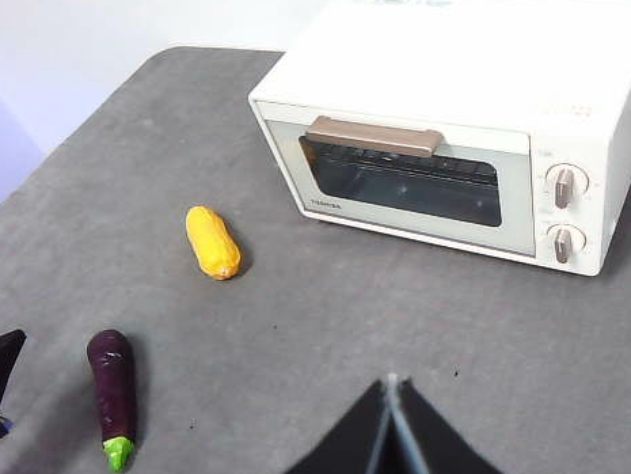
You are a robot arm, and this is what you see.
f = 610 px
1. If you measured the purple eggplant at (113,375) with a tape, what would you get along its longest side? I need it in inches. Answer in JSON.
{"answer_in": 5.8}
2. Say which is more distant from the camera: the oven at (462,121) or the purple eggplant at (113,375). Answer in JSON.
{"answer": "purple eggplant"}
